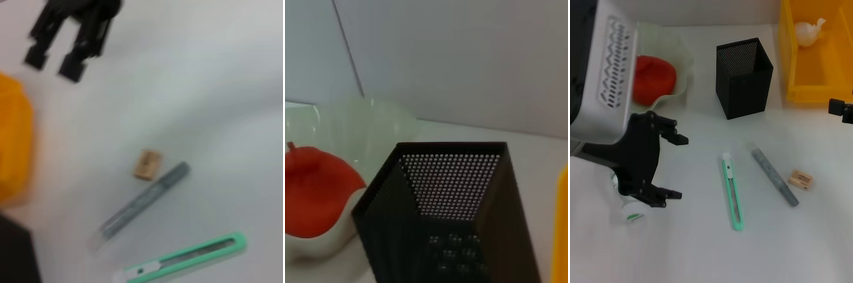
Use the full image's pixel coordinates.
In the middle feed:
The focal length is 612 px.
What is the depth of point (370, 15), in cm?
62.2
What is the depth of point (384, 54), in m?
0.635
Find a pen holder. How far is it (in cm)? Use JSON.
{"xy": [452, 230], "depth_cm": 31.1}
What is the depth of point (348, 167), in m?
0.491
